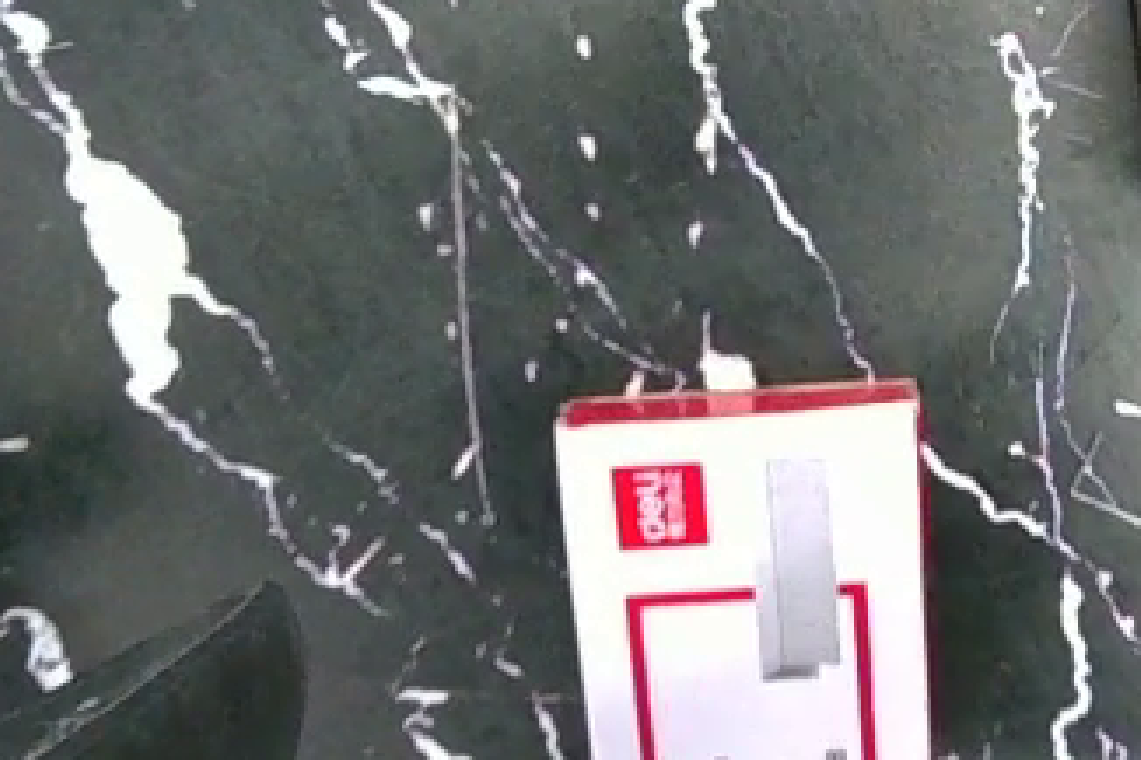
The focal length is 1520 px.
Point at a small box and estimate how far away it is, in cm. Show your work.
Position in the image: (740, 492)
Opposite edges: (586, 691), (928, 671)
Size in pixels = sqrt((928 - 586)^2 + (691 - 671)^2) = 343 px
True size ≈ 3.9 cm
Distance = focal length * true size / size in pixels = 1520 * 3.9 / 343 = 17.3 cm
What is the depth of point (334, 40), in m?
0.163
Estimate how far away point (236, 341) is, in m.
0.173
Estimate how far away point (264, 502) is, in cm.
17.8
